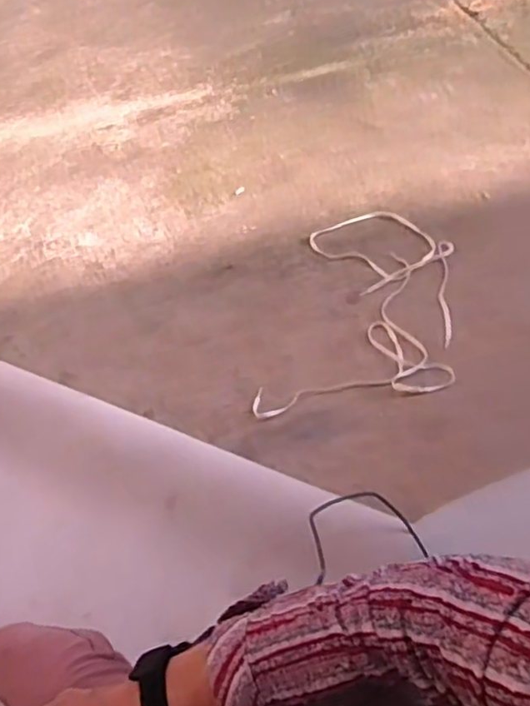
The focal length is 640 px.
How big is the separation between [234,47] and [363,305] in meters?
1.260

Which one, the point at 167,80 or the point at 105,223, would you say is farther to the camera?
the point at 167,80

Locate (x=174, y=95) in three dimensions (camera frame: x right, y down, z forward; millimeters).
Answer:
(-272, -777, 1881)

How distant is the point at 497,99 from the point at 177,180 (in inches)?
34.50

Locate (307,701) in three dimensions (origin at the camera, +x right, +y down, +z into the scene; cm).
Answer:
(2.2, 19.7, 37.5)

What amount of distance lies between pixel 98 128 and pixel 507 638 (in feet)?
5.660

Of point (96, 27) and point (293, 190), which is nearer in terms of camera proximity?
point (293, 190)

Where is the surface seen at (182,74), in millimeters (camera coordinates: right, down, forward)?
(-260, -882, 1977)

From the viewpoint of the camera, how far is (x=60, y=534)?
0.993 meters

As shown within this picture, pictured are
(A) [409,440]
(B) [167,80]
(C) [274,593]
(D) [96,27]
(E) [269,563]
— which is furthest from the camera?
(D) [96,27]

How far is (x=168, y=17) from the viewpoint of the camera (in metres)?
2.204

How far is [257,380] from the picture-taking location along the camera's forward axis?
3.771ft

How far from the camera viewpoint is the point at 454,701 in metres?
0.329

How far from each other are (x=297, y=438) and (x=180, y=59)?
148.1 centimetres

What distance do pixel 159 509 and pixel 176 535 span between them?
0.054 m

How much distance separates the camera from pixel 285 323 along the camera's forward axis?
4.073 feet

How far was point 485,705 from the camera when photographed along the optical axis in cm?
30.3

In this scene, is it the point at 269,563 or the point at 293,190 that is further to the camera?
the point at 293,190

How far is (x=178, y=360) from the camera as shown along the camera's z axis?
3.908ft

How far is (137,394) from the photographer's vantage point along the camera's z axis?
1.139 m

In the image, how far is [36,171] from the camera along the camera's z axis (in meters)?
1.634

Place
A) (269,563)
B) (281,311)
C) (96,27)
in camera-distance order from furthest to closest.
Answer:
(96,27) → (281,311) → (269,563)

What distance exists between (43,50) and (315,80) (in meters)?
0.975
